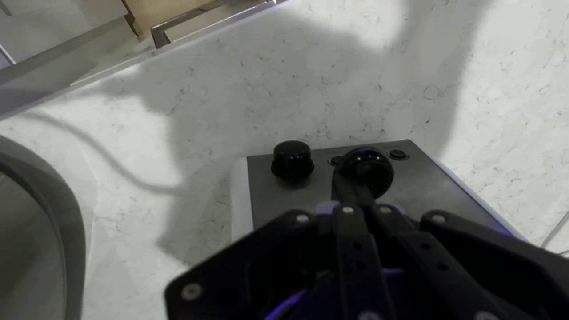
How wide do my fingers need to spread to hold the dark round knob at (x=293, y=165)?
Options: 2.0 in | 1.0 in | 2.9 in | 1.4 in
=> 1.0 in
